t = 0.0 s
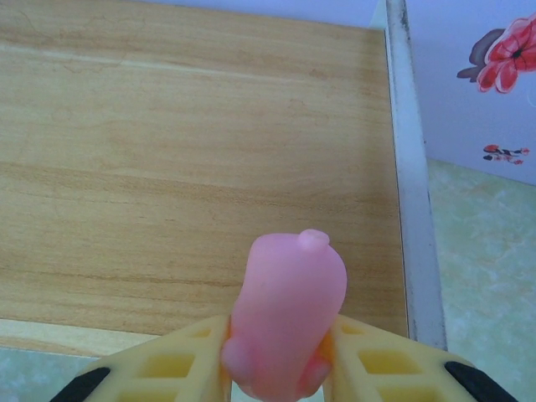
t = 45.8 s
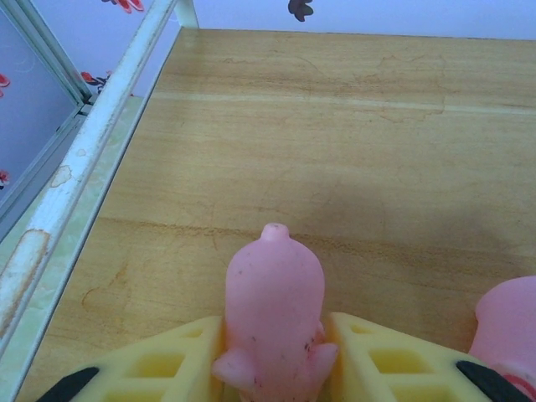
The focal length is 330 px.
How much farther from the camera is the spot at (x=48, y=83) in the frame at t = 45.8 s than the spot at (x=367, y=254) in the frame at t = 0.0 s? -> 47.7 centimetres
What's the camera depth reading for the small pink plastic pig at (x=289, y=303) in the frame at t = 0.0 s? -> 7.6 centimetres
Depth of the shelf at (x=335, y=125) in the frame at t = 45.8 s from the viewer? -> 14.5 centimetres
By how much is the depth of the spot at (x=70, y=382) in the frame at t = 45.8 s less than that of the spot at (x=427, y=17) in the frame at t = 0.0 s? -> 31.1 centimetres
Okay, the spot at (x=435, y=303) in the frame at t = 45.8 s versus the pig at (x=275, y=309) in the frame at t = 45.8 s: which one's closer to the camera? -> the pig at (x=275, y=309) in the frame at t = 45.8 s
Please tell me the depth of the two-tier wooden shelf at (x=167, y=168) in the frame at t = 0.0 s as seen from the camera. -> 15.3 centimetres
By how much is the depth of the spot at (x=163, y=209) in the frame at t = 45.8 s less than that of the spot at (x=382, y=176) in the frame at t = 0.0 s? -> 2.9 centimetres
